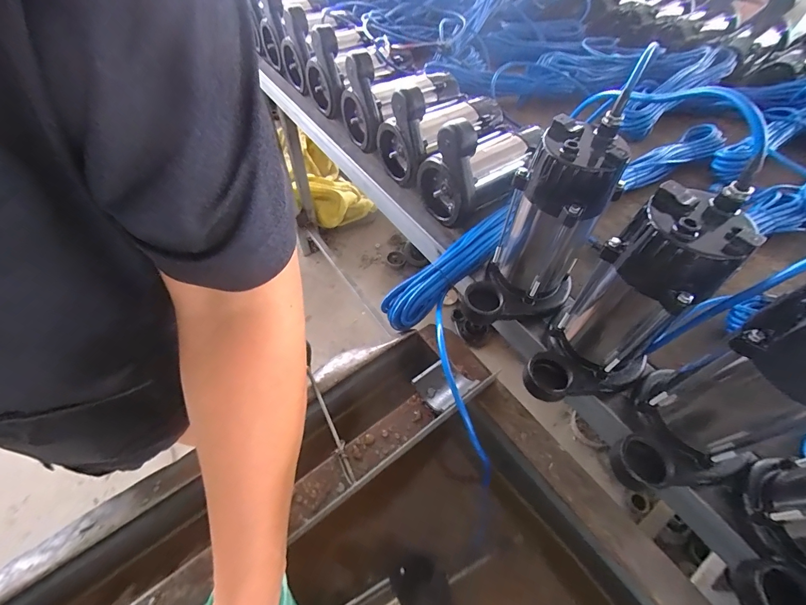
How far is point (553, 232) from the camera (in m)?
0.395
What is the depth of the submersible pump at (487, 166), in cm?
62.2
